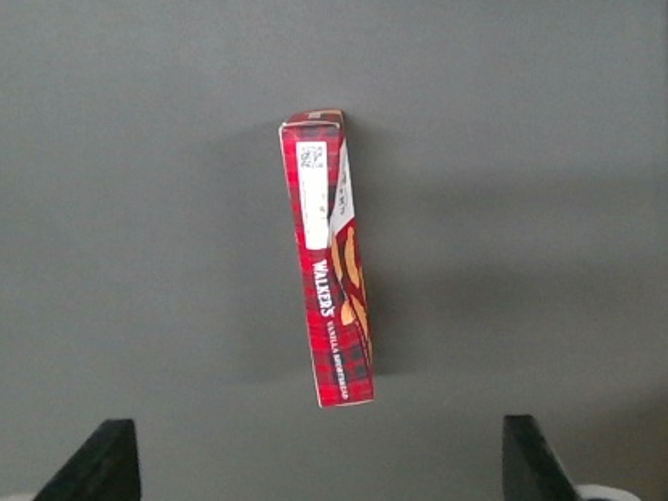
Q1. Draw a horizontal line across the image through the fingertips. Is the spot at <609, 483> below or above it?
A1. The spot at <609, 483> appears below the fingertips in the image.

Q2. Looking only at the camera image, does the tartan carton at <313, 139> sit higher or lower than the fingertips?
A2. The tartan carton at <313, 139> is higher in the camera image.

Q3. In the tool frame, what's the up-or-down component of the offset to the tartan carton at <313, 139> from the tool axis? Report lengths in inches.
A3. 2.5 inches up in the wrist view.

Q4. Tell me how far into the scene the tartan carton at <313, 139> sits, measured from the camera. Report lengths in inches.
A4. About 15.9 inches from the camera.

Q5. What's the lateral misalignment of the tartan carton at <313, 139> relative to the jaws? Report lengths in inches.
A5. Just about 0.7 inches to the left.

